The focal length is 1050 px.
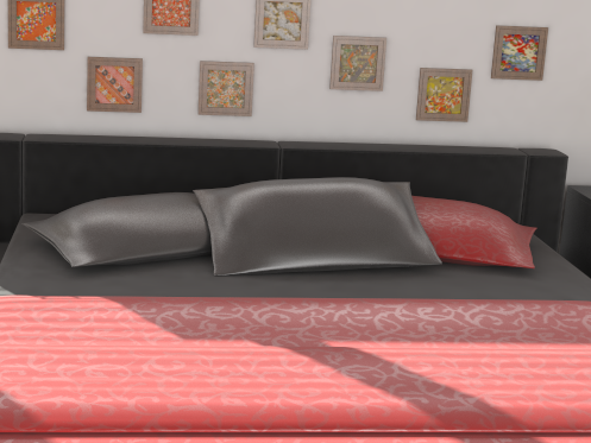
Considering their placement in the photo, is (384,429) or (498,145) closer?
(384,429)

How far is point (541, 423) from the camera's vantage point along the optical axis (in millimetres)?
2235

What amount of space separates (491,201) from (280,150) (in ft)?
2.67

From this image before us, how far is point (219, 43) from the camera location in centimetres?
385

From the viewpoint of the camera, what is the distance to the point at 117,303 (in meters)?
2.77

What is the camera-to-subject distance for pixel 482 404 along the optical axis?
2.27 m

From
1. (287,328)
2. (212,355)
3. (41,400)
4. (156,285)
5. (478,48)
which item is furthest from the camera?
(478,48)

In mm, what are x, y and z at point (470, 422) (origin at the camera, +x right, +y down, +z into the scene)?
(360, 414, 2214)

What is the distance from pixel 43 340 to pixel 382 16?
6.47 ft

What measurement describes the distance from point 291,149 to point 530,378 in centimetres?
160

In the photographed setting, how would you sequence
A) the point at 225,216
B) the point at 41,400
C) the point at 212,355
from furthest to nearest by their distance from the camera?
the point at 225,216, the point at 212,355, the point at 41,400

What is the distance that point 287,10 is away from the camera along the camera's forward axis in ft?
12.6

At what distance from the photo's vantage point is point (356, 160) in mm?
3844

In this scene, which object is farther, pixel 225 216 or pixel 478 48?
pixel 478 48

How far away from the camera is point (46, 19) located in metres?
3.74

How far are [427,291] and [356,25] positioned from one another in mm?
1216

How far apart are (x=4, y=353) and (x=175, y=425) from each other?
503 millimetres

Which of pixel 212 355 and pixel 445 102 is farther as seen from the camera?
pixel 445 102

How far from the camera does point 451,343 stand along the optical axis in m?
2.67

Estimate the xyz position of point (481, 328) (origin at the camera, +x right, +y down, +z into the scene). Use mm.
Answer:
(482, 278, 2787)

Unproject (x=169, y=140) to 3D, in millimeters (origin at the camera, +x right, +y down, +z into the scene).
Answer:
(-454, -291, 3773)

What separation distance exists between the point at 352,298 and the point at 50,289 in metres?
0.85

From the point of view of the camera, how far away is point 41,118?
12.6 feet
